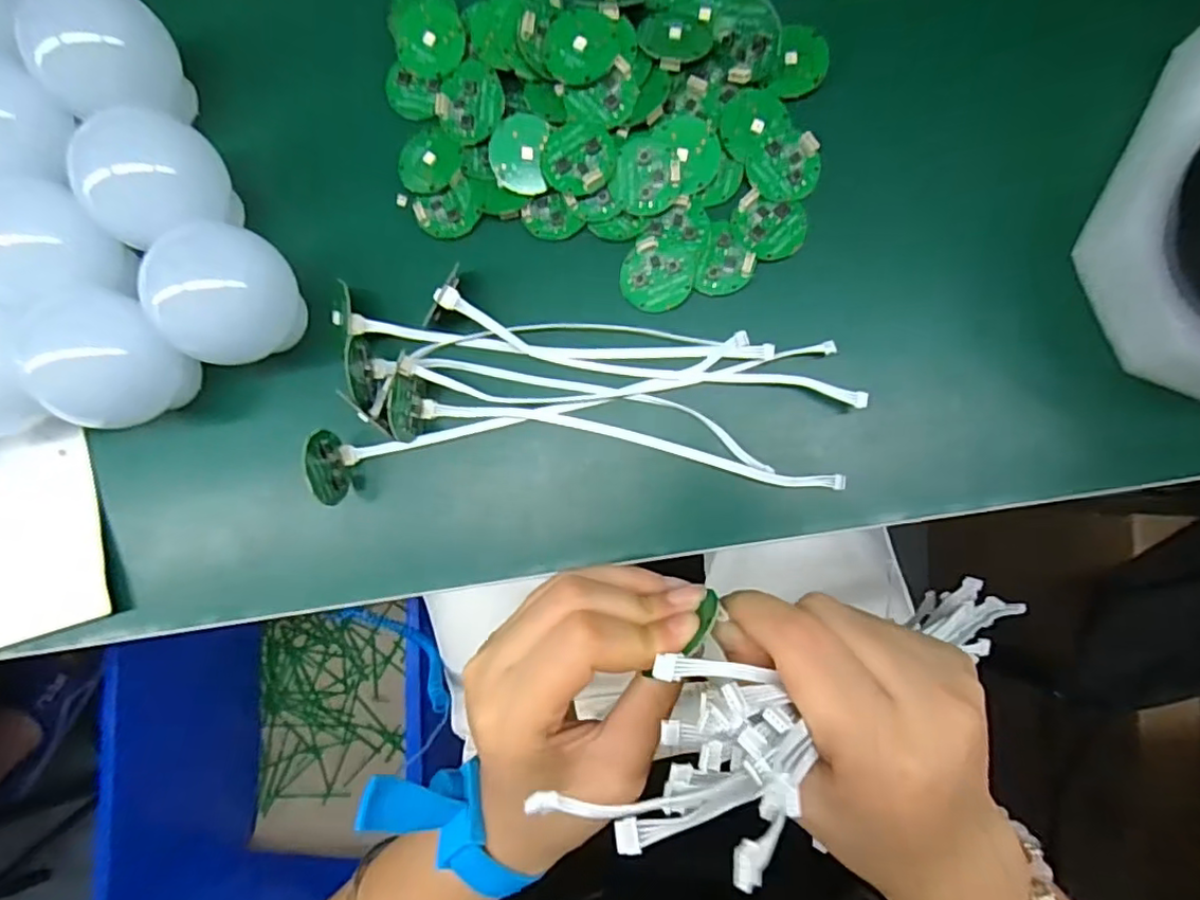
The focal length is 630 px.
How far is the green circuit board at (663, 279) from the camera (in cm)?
30.4
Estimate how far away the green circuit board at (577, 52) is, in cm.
29.8
